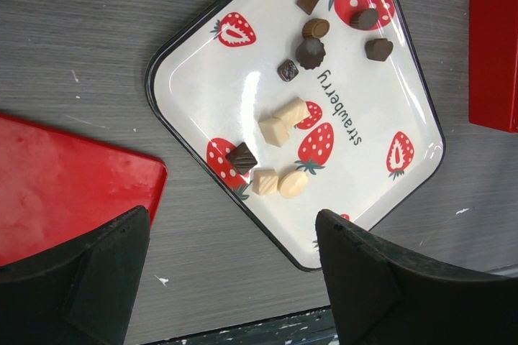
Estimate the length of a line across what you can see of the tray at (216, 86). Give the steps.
Physical size ≈ 26.5 cm
Edge pixels: (217, 180), (402, 19)
Size in pixels = √((402 − 217)² + (180 − 19)²) = 245 px
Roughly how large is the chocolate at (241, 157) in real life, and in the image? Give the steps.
Physical size ≈ 2.7 cm
Edge pixels: (234, 149), (250, 169)
Size in pixels = √((250 − 234)² + (169 − 149)²) = 26 px
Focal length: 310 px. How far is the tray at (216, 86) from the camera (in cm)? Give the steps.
Depth = focal length × physical size ÷ size in pixels = 310 × 26.5 ÷ 245 = 33.5 cm
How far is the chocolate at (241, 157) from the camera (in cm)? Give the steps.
Depth = focal length × physical size ÷ size in pixels = 310 × 2.7 ÷ 26 = 32.2 cm
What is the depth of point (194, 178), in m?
0.339
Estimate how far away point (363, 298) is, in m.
0.093
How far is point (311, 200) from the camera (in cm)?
40.0
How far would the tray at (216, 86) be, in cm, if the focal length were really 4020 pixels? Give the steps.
Depth = focal length × physical size ÷ size in pixels = 4020 × 26.5 ÷ 245 = 434.8 cm
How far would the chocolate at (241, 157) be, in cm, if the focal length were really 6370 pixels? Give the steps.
Depth = focal length × physical size ÷ size in pixels = 6370 × 2.7 ÷ 26 = 661.5 cm
